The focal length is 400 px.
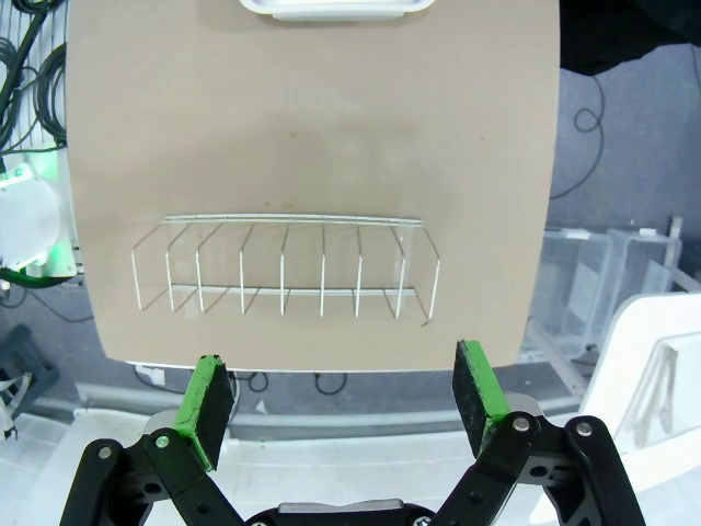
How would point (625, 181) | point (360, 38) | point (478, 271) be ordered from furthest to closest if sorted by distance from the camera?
1. point (625, 181)
2. point (478, 271)
3. point (360, 38)

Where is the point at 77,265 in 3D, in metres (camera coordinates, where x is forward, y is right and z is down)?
(0.598, -0.502, -0.008)

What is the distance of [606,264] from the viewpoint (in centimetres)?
127.1

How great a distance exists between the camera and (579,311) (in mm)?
1389

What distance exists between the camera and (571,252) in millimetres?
1317

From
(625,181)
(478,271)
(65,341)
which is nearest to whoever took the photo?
(478,271)

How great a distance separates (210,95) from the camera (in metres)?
0.390

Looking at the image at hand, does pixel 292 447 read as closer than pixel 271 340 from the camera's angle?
No

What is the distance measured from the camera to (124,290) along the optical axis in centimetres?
46.4

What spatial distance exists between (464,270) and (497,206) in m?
0.085

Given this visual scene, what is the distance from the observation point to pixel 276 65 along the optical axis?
38.3 cm

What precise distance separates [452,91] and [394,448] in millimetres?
1534

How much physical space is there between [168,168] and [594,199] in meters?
1.393

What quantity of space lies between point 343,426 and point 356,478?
254mm

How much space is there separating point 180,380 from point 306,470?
67.6 cm

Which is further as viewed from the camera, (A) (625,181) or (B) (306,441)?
(B) (306,441)

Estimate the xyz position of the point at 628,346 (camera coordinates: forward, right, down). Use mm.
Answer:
(557, 463, 130)

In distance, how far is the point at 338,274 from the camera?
1.526 feet

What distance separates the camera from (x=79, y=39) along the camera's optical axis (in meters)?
0.346

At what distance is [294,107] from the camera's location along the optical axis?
0.399 metres

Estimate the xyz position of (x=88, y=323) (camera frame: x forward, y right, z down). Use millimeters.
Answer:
(1512, -1209, 242)

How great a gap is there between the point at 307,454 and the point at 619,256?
149.8cm

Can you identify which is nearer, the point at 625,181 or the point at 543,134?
the point at 543,134
